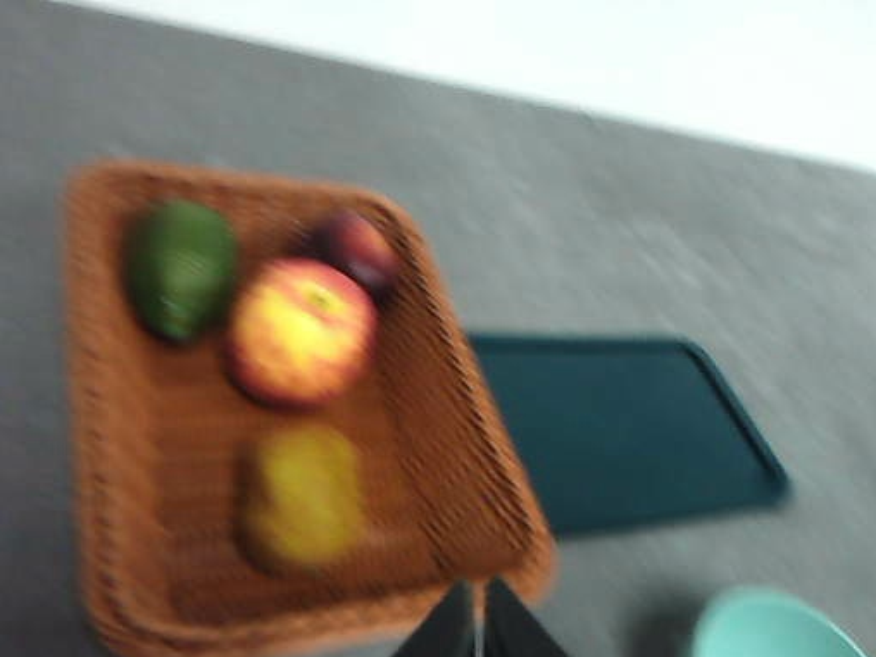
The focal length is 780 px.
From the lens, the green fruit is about 0.392 m away.
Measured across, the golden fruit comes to 0.049 m.
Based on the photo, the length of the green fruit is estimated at 0.075 m.
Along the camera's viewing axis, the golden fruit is 0.338 m out.
